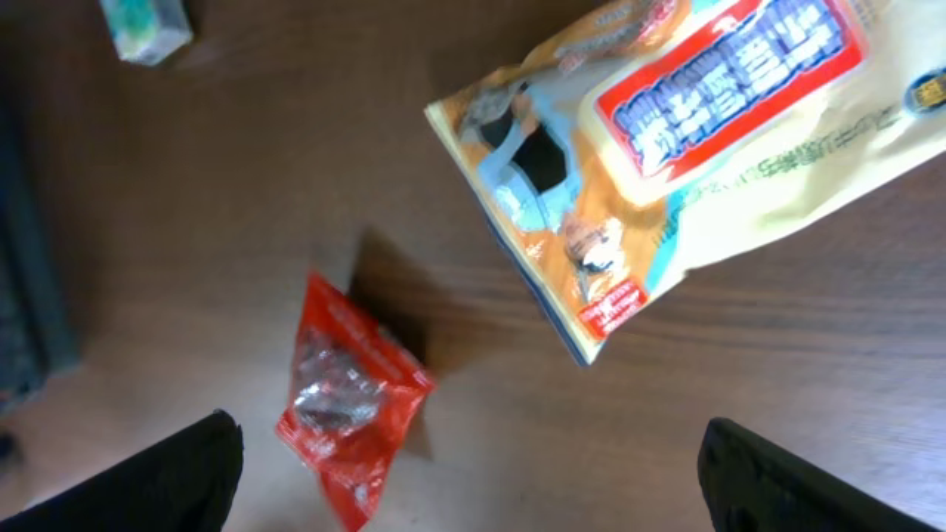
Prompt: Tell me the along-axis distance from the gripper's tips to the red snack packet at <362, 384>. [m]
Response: 0.154 m

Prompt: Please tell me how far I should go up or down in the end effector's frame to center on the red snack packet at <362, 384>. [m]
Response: down by 0.109 m

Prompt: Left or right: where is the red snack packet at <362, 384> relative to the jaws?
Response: left

